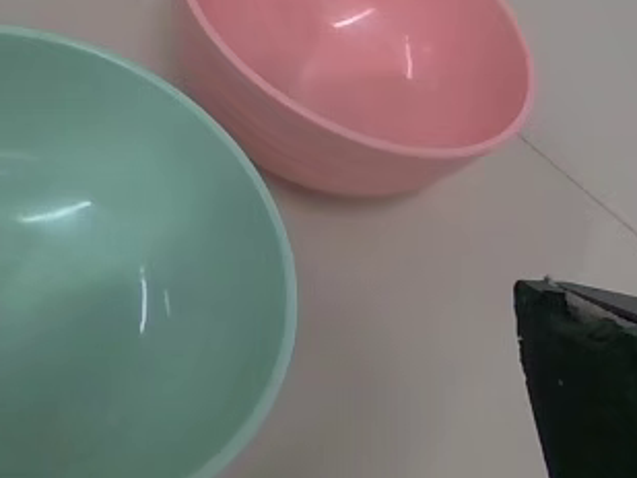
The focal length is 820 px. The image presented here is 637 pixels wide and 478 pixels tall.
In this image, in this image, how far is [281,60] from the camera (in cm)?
31.4

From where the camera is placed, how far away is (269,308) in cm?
19.9

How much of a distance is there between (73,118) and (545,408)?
160 mm

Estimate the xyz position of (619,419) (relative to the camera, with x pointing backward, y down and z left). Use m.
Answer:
(-0.083, 0.017, -0.028)

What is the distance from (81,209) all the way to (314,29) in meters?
0.142

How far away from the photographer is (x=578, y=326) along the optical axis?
0.091 metres

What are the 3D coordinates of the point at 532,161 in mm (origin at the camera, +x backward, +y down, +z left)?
(-371, -34, -91)

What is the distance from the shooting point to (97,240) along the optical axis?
0.230 metres

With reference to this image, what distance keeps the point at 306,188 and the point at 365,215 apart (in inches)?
0.98

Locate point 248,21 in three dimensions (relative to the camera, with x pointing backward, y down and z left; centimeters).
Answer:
(-30.8, -8.3, 2.7)

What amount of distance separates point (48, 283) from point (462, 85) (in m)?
0.176

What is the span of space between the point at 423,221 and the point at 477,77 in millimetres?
57

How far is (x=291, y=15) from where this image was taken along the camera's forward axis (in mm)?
323

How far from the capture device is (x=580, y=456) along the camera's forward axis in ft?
0.297

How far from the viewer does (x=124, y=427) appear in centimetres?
20.0

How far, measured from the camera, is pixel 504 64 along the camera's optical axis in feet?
1.021

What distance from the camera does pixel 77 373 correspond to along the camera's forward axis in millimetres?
211

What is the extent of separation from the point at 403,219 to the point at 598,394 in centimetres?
22.8
